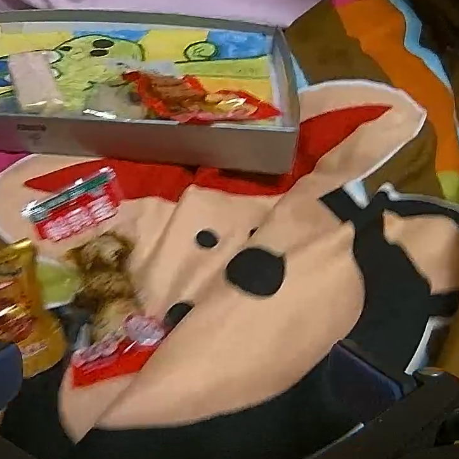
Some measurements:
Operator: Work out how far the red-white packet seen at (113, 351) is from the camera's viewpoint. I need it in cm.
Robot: 23.9 centimetres, roughly.
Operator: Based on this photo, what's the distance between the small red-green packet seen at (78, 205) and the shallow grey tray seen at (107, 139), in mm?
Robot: About 49 millimetres, straight-line.
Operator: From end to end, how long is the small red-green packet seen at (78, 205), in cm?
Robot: Around 6.2 centimetres, longest side.
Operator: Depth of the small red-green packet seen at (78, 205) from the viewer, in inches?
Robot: Approximately 12.2 inches.
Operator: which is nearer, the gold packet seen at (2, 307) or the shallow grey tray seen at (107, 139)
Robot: The gold packet, it seems.
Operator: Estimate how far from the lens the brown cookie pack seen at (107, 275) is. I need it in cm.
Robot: Depth: 26.9 centimetres.
